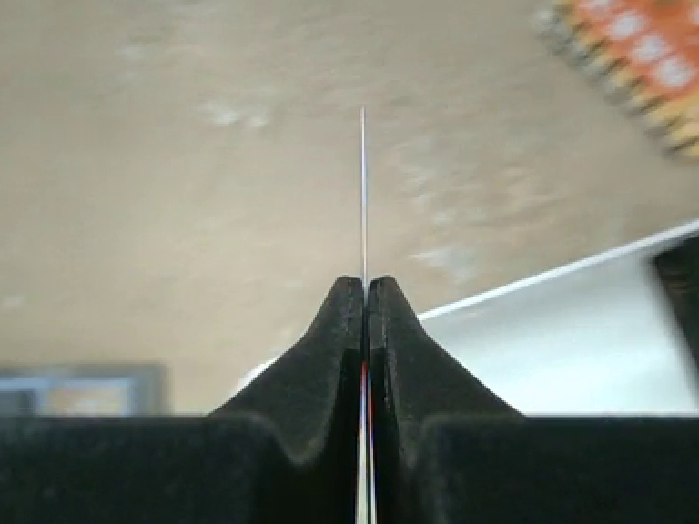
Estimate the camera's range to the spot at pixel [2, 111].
about 18.1 inches
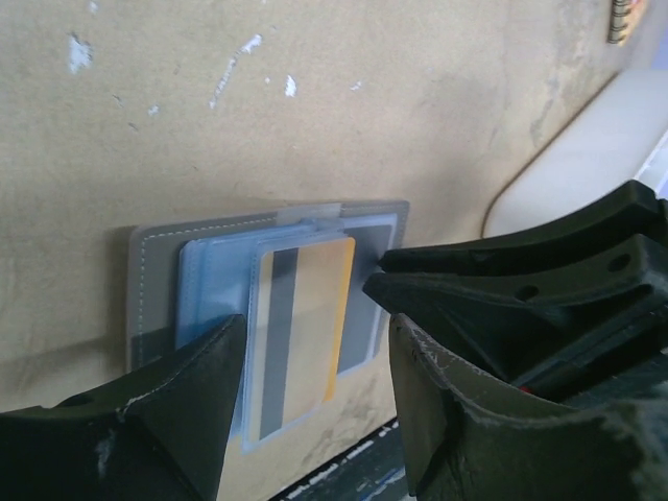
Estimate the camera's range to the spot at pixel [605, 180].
about 12.1 inches
